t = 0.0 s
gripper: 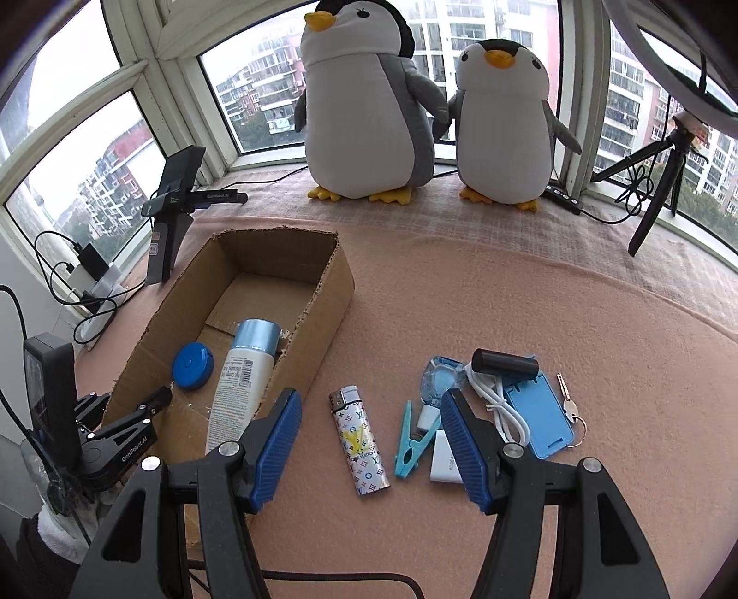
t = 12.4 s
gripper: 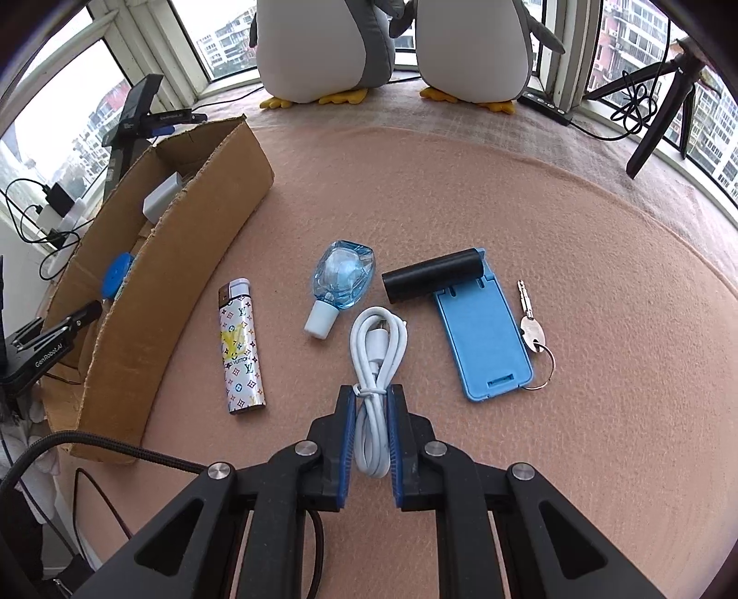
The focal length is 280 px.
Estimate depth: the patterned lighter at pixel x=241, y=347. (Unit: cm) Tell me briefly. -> It's 14.6cm away.
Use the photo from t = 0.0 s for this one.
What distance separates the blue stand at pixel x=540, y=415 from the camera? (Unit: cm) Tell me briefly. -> 17.3cm or so.
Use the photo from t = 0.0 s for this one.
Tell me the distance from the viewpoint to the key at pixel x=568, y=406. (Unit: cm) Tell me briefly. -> I'd say 17.1cm.
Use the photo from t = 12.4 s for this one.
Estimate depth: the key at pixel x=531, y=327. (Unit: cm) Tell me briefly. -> 13.2cm, roughly.
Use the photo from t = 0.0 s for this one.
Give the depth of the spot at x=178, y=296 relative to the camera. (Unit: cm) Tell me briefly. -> Its depth is about 24.5cm.
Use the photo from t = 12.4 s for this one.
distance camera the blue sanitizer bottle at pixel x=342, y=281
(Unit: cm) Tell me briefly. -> Its depth is about 14.6cm.
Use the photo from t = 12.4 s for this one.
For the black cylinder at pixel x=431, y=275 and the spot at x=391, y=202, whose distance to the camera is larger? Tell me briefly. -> It's the spot at x=391, y=202.
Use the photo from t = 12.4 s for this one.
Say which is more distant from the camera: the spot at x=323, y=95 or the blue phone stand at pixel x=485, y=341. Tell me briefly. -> That would be the spot at x=323, y=95.
